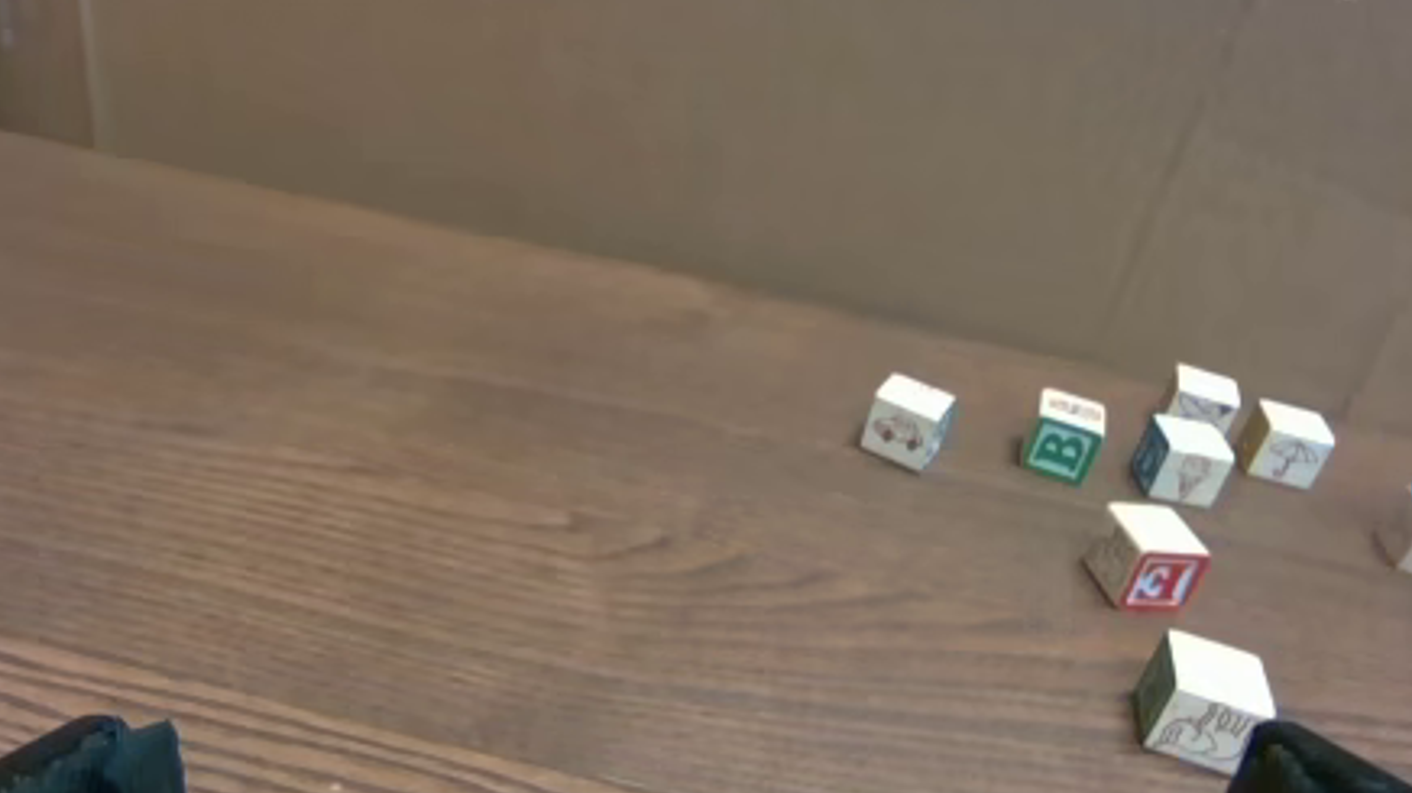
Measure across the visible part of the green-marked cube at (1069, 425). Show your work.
Actual span: about 3.9 cm
Edge pixels: (1051, 477), (1079, 398)
Span in pixels = sqrt((1079 - 1051)^2 + (477 - 398)^2) = 84 px
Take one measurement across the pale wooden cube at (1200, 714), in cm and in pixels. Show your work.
Actual span: about 3.9 cm
Edge pixels: (1186, 758), (1224, 645)
Span in pixels = sqrt((1224 - 1186)^2 + (758 - 645)^2) = 119 px
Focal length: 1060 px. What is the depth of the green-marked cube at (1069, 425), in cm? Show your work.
Distance from the camera = focal length * actual span / span in pixels = 1060 * 3.9 / 84 = 49.2 cm
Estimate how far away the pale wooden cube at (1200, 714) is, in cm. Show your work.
Distance from the camera = focal length * actual span / span in pixels = 1060 * 3.9 / 119 = 34.7 cm
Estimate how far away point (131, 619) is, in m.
0.323
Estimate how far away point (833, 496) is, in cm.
44.6
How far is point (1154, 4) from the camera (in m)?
0.527
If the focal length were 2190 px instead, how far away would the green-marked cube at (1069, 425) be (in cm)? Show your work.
Distance from the camera = focal length * actual span / span in pixels = 2190 * 3.9 / 84 = 101.7 cm
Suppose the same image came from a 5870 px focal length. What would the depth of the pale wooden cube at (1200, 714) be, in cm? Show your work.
Distance from the camera = focal length * actual span / span in pixels = 5870 * 3.9 / 119 = 192.4 cm
